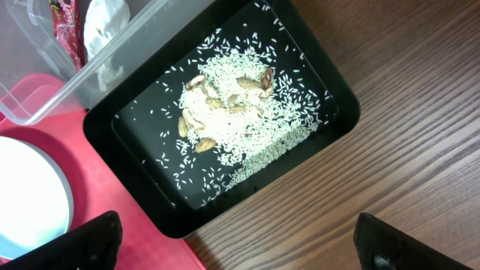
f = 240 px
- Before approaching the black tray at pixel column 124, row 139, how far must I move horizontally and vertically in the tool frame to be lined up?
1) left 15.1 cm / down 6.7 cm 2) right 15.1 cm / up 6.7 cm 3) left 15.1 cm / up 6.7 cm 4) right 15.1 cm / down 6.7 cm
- 1)
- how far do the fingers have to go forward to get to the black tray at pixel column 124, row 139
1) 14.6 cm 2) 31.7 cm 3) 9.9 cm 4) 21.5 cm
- 4)
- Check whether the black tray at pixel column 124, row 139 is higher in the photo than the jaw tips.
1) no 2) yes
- 2)
